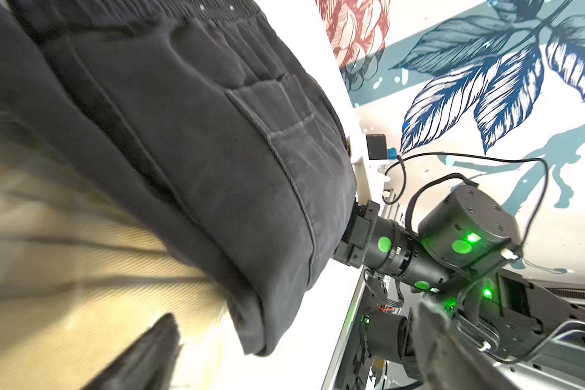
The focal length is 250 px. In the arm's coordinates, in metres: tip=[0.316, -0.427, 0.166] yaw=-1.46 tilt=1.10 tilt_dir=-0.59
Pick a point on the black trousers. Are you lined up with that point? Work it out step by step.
Black trousers: pixel (206, 86)
Where the gripper would land if lowered vertically: (196, 302)
Offset right in the image ≈ -0.018 m, ignoring height (the point only appears right of the landing spot because of the viewpoint)
Offset up in the image ≈ 0.109 m
Image right, in the arm's axes = (cos(yaw), sin(yaw)) = (cos(-1.46), sin(-1.46)) = (0.111, -0.994)
Image up, in the arm's axes = (-sin(yaw), cos(yaw)) = (0.994, 0.111)
Move = offset right × image right + offset up × image up = -0.018 × (0.111, -0.994) + 0.109 × (0.994, 0.111) = (0.106, 0.030) m
New position = tip + move = (0.316, -0.427) + (0.106, 0.030) = (0.422, -0.397) m
Length of the move = √(0.106² + 0.030²) = 0.110 m
Lined up (within 0.02 m)? 0.110 ≥ 0.02, so no
